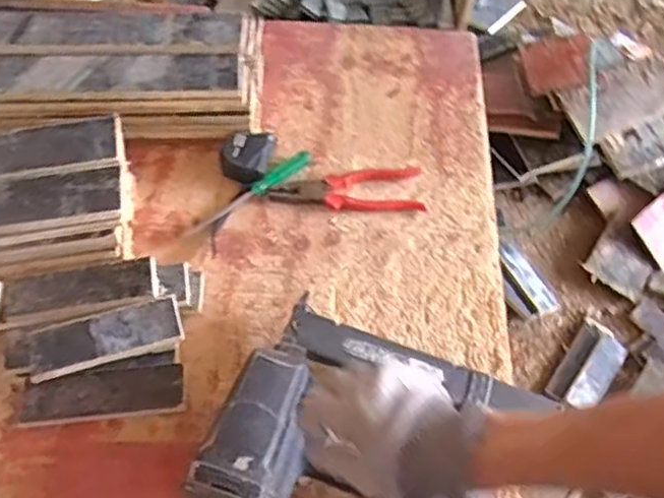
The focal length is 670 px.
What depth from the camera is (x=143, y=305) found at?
2.319 feet

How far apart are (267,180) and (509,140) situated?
92.3cm

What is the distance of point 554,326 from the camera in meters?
1.45

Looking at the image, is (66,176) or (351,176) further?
(351,176)

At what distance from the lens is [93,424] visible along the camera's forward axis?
0.68m

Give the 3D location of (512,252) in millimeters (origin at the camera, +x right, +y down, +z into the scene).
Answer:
(411, 8, 1522)

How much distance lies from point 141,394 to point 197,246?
186 millimetres

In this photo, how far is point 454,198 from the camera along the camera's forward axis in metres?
0.84

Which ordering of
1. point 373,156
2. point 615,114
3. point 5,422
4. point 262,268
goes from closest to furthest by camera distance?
1. point 5,422
2. point 262,268
3. point 373,156
4. point 615,114

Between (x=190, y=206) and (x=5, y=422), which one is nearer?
(x=5, y=422)

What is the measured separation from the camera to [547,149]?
1559 millimetres

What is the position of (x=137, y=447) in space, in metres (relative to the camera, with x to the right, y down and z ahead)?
(-0.193, 0.197, 0.667)

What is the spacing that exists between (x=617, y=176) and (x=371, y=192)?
985 mm

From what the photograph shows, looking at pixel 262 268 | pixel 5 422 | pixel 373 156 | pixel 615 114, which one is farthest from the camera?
pixel 615 114

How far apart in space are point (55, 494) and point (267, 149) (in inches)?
17.42

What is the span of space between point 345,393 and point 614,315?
1.15m

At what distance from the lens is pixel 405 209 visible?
2.701 feet

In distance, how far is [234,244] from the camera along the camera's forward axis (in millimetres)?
790

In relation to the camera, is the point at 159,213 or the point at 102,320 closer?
the point at 102,320

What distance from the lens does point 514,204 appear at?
1.63m

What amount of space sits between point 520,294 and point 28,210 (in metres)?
1.06

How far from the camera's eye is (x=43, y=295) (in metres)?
0.70

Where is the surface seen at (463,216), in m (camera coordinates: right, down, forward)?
(0.162, -0.040, 0.828)
